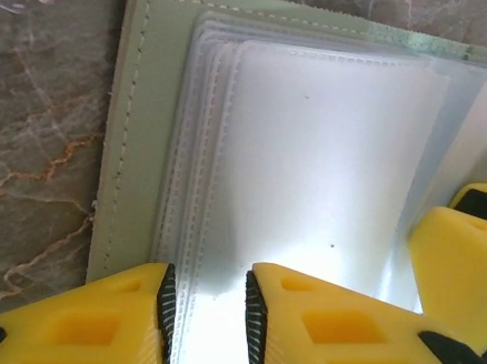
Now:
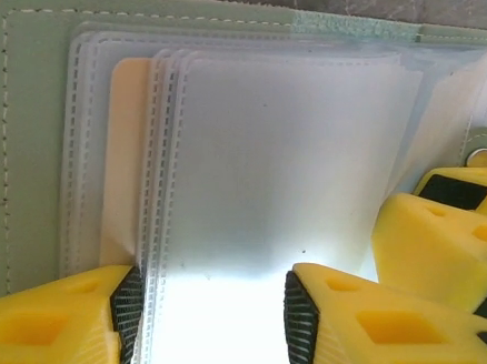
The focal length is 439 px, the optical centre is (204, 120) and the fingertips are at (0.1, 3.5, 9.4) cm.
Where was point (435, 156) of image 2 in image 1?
[470, 171]
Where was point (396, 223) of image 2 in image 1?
[436, 235]
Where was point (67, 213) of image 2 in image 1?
[167, 190]
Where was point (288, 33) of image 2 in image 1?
[361, 41]
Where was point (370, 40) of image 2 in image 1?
[427, 55]
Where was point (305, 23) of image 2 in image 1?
[375, 34]
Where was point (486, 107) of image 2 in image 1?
out of view
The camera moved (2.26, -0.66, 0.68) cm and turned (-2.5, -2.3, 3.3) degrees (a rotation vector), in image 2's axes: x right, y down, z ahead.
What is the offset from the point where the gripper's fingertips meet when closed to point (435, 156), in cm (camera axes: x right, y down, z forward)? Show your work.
In image 1: (470, 171)
Lens distortion: small
Corrected for the turn = (470, 171) rotated by (2.5, 2.3, -3.3) degrees = (496, 137)
Parallax in x = 496 − 435 = 61 px
Pixels from centre = 496 − 204 = 292 px
Depth = (focal length × move right − pixels from centre × move ahead) / parallax = (439 × 2.26 − 292 × 0.68) / 61 = (992.14 − 198.56) / 61 = 793.58 / 61 = 13.0 cm
Right of the camera = (x − centre x) × depth / focal length = (435 − 204) × 13.0 / 439 = 6.8 cm
Down from the camera = (y − centre y) × depth / focal length = (156 − 120) × 13.0 / 439 = 1.1 cm
Offset = (right, down, depth) − fingertips = (6.8, 1.1, 13.0) − (0.1, 3.5, 9.4) = (6.7, -2.4, 3.6) cm
Between the fingers? no
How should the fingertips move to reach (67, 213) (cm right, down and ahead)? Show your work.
In image 1: (167, 190)
Lens distortion: small
Corrected for the turn = (167, 190) rotated by (2.5, 2.3, -3.3) degrees = (188, 172)
Parallax in x = 188 − 67 = 121 px
Pixels from centre = 188 − 204 = -16 px
Depth = (focal length × move right − pixels from centre × move ahead) / parallax = (439 × 2.26 − (-16) × 0.68) / 121 = (992.14 − (-10.88)) / 121 = 1003.02 / 121 = 8.3 cm
Right of the camera = (x − centre x) × depth / focal length = (67 − 204) × 8.3 / 439 = -2.6 cm
Down from the camera = (y − centre y) × depth / focal length = (213 − 120) × 8.3 / 439 = 1.8 cm
Offset = (right, down, depth) − fingertips = (-2.6, 1.8, 8.3) − (0.1, 3.5, 9.4) = (-2.7, -1.7, -1.1) cm
Between the fingers? no
